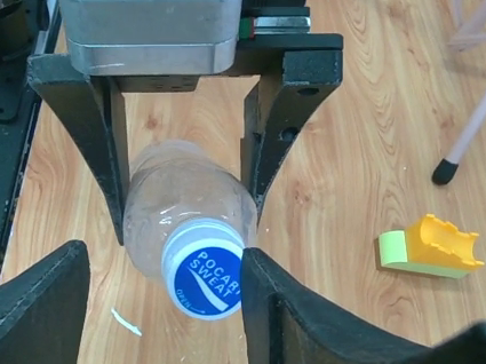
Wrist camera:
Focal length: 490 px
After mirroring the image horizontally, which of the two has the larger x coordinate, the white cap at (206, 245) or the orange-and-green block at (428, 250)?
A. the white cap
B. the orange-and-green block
A. the white cap
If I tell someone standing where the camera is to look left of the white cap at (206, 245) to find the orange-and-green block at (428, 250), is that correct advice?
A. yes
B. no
B. no
